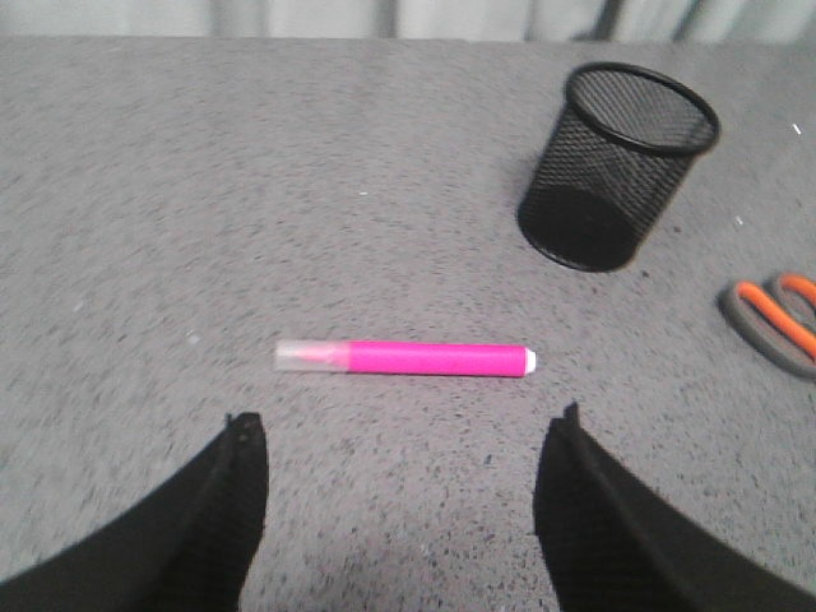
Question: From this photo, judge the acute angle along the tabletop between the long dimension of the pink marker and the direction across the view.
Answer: 4 degrees

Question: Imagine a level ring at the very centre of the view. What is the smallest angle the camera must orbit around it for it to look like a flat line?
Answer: 49 degrees

